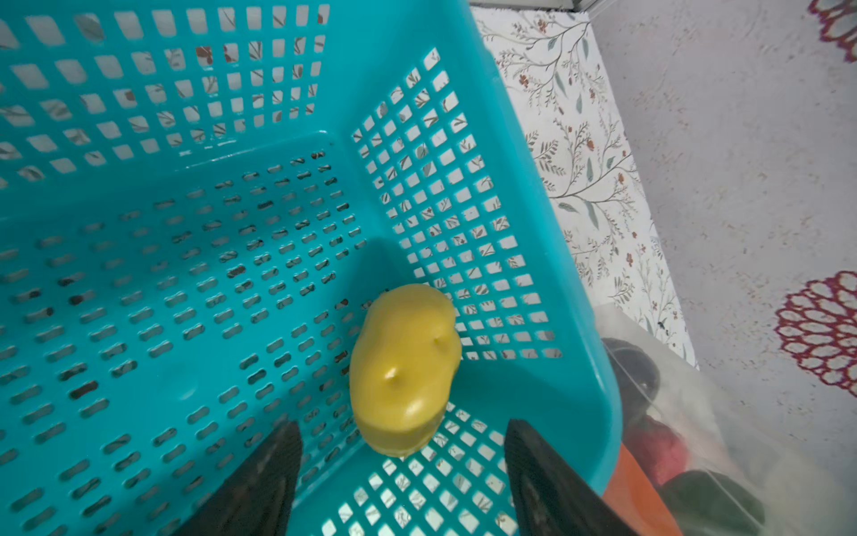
(1) How far laterally do the gripper fingers have to travel to be aligned with the yellow potato?
Solution: 0.2 centimetres to the right.
(2) From the wrist camera, does the basket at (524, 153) show up left or right of the gripper?
A. left
B. right
Solution: B
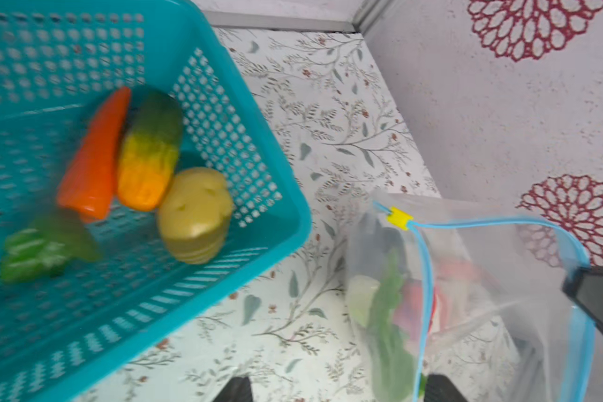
(3) How far laterally do the gripper fingers have to travel to be aligned with the carrot?
A. 21.3 centimetres to the right
B. 21.3 centimetres to the left
Solution: B
(4) From the wrist camera, does the yellow potato show up left or right of the gripper?
A. left
B. right
Solution: A
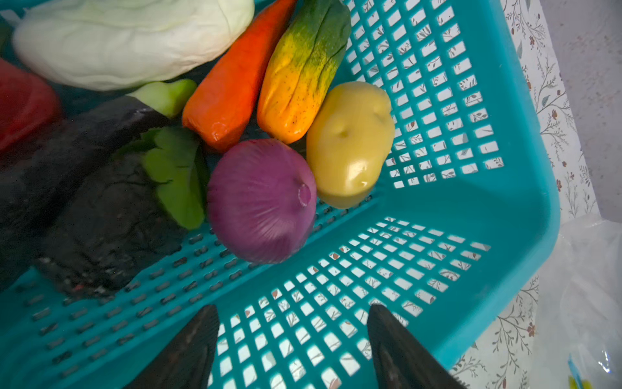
(5) How far laterally do the gripper fingers have to travel to be aligned with the onion?
Solution: 1.4 centimetres to the left.
(6) From the wrist camera, does the carrot show up left or right of the gripper?
A. right
B. left
Solution: B
